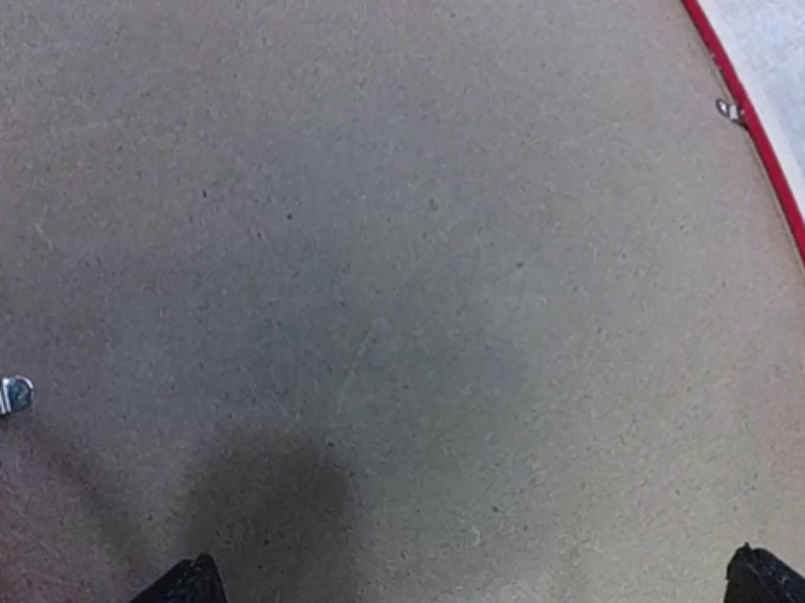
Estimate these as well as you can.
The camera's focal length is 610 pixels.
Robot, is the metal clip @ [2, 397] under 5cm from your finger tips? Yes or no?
No.
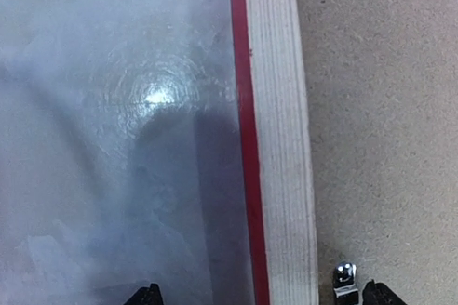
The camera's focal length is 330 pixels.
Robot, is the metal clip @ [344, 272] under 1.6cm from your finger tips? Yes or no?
No.
